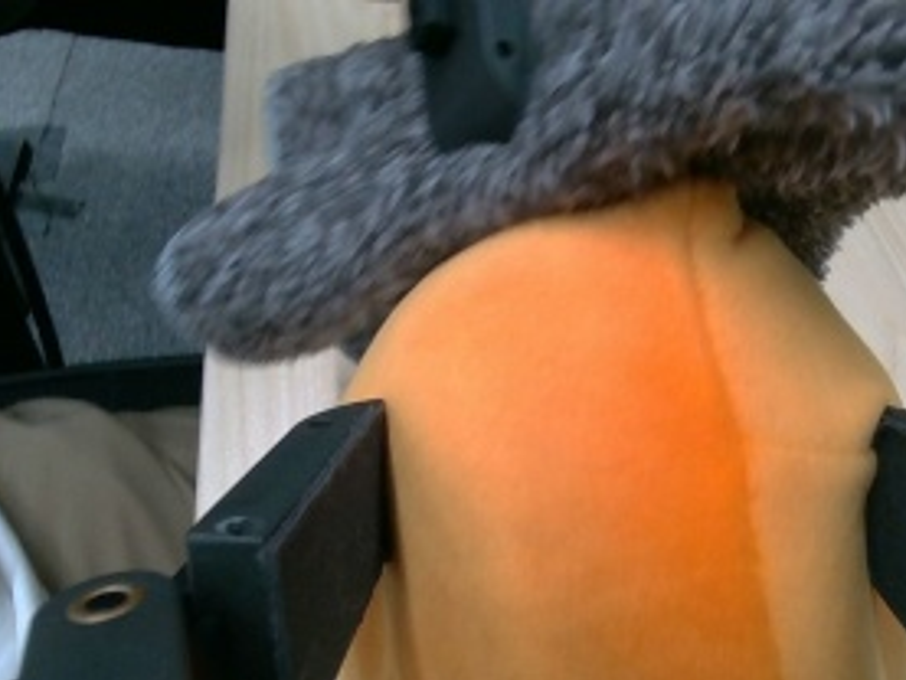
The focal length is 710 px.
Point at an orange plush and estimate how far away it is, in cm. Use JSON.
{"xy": [632, 629], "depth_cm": 8.0}
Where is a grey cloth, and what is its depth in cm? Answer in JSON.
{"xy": [845, 106], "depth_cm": 8.9}
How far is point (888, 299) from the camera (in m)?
0.280
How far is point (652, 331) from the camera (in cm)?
8.5
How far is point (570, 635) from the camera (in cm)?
8.1
